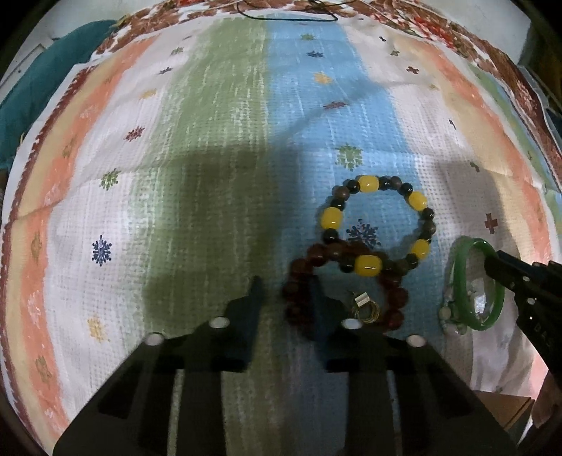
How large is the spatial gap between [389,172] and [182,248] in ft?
0.492

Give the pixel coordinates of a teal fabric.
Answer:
(35, 87)

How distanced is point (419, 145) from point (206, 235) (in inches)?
7.23

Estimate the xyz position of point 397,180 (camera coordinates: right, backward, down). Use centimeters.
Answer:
(7.9, -13.4, -3.6)

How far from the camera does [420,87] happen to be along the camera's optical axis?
0.174 meters

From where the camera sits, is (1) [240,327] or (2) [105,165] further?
(2) [105,165]

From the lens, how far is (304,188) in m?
0.135

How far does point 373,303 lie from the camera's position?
0.115 m

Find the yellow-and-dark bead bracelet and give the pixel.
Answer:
(379, 224)

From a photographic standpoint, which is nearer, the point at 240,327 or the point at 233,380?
the point at 240,327

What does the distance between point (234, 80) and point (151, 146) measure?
0.105 meters

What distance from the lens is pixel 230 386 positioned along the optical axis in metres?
0.095

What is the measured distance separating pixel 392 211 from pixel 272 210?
0.079 meters

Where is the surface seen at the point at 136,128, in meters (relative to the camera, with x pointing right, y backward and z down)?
(-0.142, -0.153, -0.099)

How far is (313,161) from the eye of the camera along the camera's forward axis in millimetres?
141

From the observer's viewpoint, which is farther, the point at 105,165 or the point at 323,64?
the point at 323,64

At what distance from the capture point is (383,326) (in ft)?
0.357

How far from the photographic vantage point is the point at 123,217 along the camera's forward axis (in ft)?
0.406

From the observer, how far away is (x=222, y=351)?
6.0 centimetres

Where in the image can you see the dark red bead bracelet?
(299, 270)
